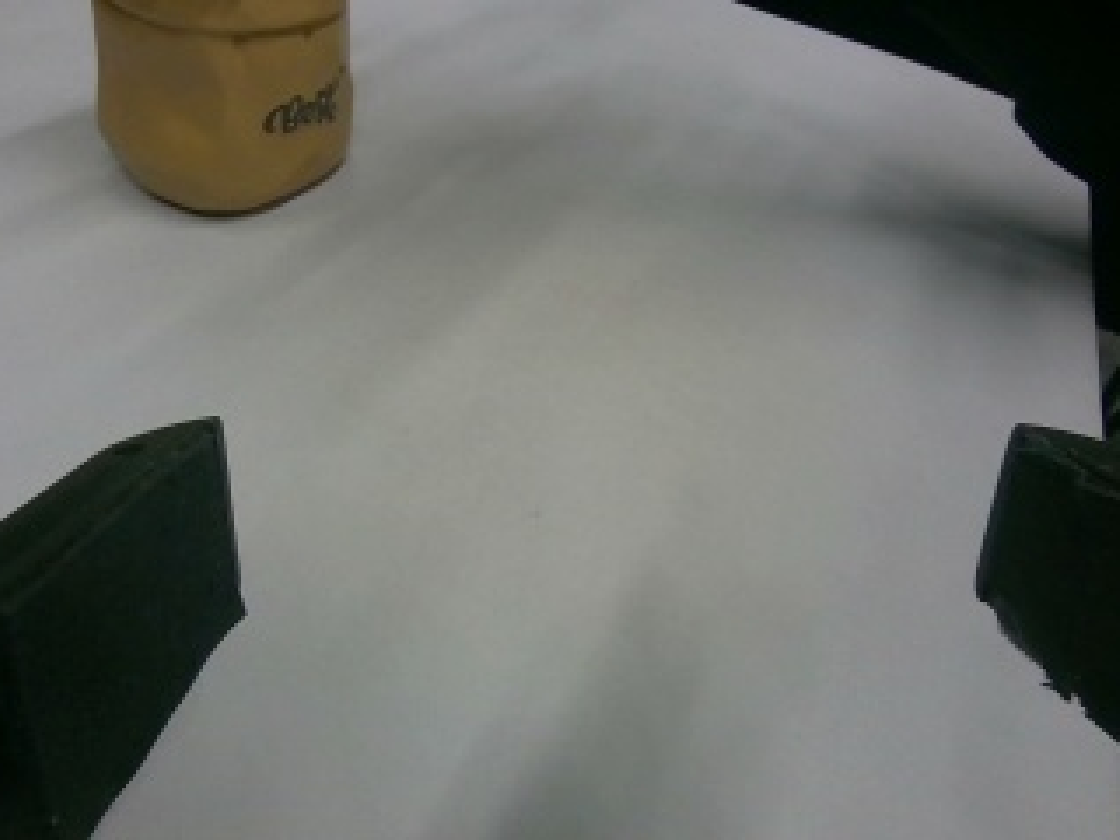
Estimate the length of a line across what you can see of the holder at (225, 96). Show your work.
Physical size ≈ 8.0 cm
Opposite edges: (99, 108), (351, 108)
Size in pixels = 351 − 99 = 252 px
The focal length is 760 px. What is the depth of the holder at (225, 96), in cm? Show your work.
Distance = focal length × physical size ÷ size in pixels = 760 × 8.0 ÷ 252 = 24.1 cm
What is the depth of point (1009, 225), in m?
0.352
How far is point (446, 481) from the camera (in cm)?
19.8
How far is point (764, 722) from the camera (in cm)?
16.8
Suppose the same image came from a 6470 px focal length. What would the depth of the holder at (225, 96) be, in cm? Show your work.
Distance = focal length × physical size ÷ size in pixels = 6470 × 8.0 ÷ 252 = 205.4 cm
